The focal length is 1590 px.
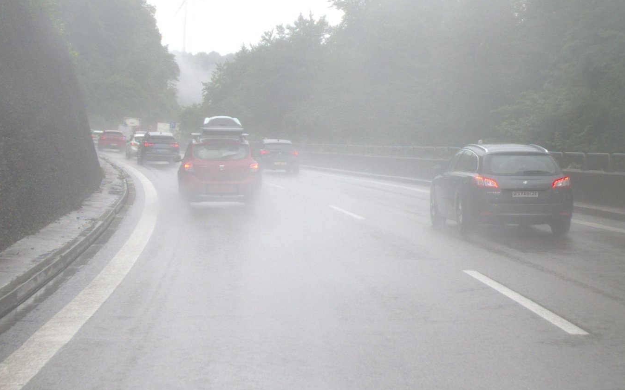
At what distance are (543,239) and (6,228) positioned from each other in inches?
349

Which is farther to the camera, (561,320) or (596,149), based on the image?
(596,149)

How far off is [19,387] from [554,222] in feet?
50.5

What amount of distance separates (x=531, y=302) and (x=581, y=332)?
2.22 meters

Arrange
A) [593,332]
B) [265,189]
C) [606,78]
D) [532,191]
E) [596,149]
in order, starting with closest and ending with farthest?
[593,332], [532,191], [265,189], [596,149], [606,78]

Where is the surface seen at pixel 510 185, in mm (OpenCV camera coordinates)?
(2987, -137, 23990)

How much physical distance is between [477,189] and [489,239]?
78 centimetres

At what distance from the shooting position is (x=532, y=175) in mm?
23900

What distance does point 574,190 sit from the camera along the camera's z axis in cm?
2392

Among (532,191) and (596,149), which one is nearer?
(532,191)

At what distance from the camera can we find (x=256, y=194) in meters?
32.1

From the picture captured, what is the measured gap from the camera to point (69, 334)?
40.6ft

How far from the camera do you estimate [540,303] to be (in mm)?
14747

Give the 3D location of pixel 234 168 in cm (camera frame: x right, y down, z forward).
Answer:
(-157, -54, 3211)

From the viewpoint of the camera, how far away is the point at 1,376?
10.1 m

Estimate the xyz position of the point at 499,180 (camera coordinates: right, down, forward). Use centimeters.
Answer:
(282, -21, 2399)

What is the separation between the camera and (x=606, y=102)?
56.4 m

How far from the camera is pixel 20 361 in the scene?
10.9m

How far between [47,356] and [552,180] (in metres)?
14.1

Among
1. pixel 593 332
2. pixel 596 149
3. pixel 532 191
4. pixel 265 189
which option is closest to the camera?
pixel 593 332

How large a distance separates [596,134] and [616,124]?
2.73ft

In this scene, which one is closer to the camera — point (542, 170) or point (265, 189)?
point (542, 170)

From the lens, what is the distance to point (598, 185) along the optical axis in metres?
23.9
